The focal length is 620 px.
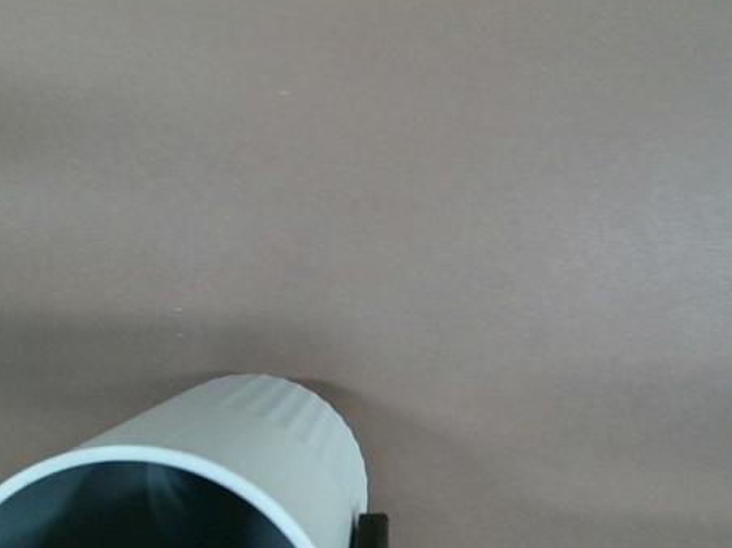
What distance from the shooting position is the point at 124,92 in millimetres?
232

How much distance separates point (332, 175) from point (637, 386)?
13.1cm

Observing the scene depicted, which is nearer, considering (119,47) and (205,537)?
(205,537)

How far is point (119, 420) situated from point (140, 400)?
0.43 inches

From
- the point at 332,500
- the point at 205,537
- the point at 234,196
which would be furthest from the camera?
the point at 234,196

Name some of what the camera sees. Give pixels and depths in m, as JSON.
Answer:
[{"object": "cup", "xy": [243, 465], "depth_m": 0.128}]

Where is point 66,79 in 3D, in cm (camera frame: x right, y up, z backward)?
(-10.8, 7.0, -23.4)

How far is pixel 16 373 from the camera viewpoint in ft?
0.76

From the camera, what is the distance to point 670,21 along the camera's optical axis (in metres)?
0.22

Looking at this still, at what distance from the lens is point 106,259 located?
23.0 cm

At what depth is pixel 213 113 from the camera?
22.9 centimetres

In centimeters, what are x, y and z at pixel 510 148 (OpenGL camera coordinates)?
(5.1, 4.4, -22.0)

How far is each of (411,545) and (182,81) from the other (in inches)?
7.32

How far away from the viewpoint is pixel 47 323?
23.1 centimetres

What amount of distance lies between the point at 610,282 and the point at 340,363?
0.328ft

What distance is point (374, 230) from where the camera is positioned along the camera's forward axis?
0.22 meters

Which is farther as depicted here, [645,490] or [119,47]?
[119,47]

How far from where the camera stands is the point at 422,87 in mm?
223
